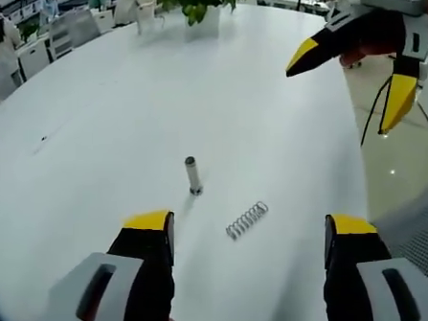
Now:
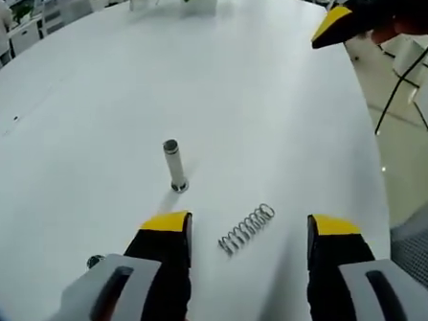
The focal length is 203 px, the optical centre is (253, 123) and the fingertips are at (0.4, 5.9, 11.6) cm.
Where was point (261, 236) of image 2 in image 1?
[258, 226]
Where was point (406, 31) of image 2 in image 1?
[371, 52]
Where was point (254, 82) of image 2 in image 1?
[255, 102]
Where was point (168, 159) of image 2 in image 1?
[188, 170]
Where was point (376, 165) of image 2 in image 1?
[360, 169]
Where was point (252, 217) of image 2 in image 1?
[251, 211]
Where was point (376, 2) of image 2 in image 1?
[341, 32]
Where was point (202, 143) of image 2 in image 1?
[212, 156]
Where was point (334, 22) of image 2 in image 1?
[304, 54]
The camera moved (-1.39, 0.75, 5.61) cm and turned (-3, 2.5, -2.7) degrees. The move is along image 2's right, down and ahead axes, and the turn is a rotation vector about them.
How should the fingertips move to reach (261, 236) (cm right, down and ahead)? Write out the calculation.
In image 1: (258, 226)
Lens distortion: large, but it mostly cancels out here
Without the rotation = (258, 226) rotated by (3, -2.5, 2.7) degrees = (245, 213)
Disparity in y = 213 - 236 = -23 px
Pixels from centre = 213 - 123 = 90 px
Depth = (focal length * move down - pixels from centre * move ahead) / disparity = (203 * 0.75 - 90 * 5.61) / (-23) = (152.25 - 504.9) / (-23) = -352.65 / (-23) = 15.3 cm
Right of the camera: about 0.7 cm
Down from the camera: about 9.7 cm
Offset = (right, down, depth) - fingertips = (0.7, 9.7, 15.3) - (0.4, 5.9, 11.6) = (0.3, 3.8, 3.7) cm
Would closing now pinch that exact spot? no
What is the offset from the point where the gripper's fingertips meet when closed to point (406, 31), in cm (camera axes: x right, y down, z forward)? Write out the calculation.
In image 1: (371, 52)
Lens distortion: too large to triangulate
Estimated depth: about 14.1 cm
Right of the camera: about 15.0 cm
Down from the camera: about -9.0 cm
Offset = (right, down, depth) - fingertips = (15.0, -9.0, 14.1) - (0.4, 5.9, 11.6) = (14.6, -14.9, 2.5) cm
Would closing now pinch that exact spot? no
